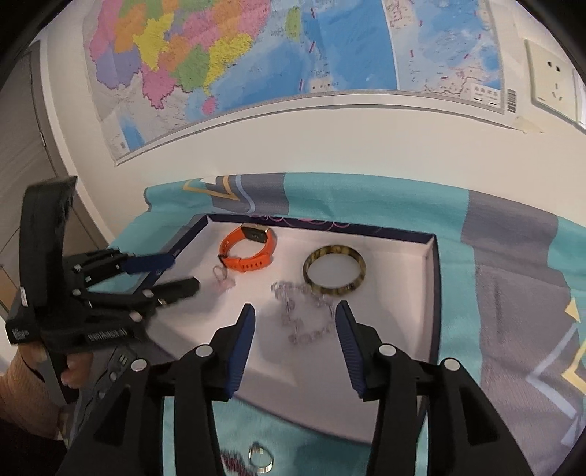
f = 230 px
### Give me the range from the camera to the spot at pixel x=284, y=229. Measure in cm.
26.5

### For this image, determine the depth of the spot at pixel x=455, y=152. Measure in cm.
19.6

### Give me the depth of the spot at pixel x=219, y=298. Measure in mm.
225

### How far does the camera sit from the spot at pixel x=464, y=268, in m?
0.179

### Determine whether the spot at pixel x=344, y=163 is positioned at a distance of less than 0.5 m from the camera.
yep

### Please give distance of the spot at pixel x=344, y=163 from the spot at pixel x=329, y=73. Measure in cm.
12.3

